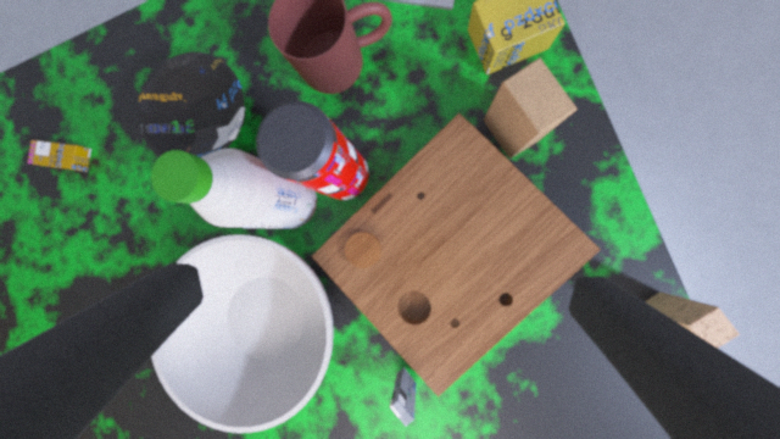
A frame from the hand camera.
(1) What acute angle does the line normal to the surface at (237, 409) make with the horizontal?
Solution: around 29 degrees
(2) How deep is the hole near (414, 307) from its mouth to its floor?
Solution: around 0.5 inches
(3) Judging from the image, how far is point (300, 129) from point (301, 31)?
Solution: around 7.3 inches
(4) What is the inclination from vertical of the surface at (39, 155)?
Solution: around 90 degrees
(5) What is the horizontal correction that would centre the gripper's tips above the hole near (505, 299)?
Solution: around 3.6 inches
